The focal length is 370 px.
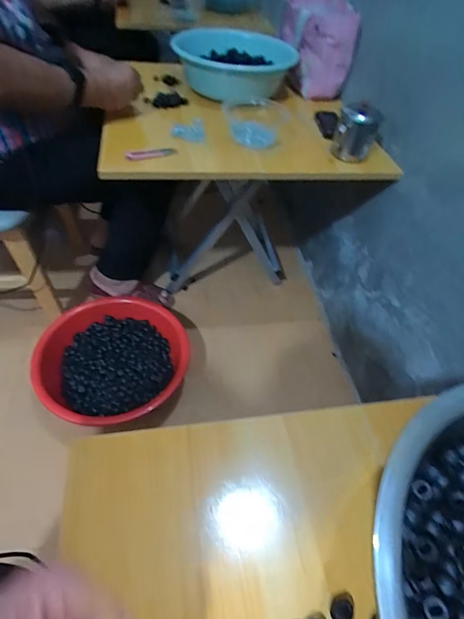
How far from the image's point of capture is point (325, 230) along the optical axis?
43.90 inches

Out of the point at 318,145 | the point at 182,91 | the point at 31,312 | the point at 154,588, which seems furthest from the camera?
the point at 31,312

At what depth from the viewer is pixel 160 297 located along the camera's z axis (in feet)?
3.61

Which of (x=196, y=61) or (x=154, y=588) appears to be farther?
(x=196, y=61)

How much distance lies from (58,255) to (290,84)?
0.83 meters

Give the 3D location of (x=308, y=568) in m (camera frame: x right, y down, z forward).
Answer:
(0.063, 0.216, 0.309)

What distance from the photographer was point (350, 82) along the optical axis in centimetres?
92.9

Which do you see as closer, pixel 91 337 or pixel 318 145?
pixel 318 145

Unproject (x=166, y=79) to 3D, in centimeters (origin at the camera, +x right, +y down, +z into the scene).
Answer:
(-16.3, -57.2, 92.3)

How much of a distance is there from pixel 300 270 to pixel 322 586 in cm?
98.4

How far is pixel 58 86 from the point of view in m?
0.63

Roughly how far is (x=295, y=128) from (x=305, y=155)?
72 millimetres

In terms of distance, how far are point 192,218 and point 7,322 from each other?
604mm

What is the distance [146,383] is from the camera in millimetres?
877

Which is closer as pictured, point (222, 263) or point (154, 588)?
point (154, 588)

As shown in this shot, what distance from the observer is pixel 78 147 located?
67.6 centimetres

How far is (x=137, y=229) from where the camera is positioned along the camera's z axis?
3.762 feet

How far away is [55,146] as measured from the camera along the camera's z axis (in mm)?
670

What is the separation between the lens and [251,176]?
0.71m

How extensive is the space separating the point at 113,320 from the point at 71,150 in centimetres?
42.8

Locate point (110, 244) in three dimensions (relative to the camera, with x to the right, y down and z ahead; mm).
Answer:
(-384, -205, 1170)

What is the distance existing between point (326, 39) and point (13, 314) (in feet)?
3.49

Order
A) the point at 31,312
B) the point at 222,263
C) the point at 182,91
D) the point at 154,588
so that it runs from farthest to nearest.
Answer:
the point at 222,263 → the point at 31,312 → the point at 182,91 → the point at 154,588
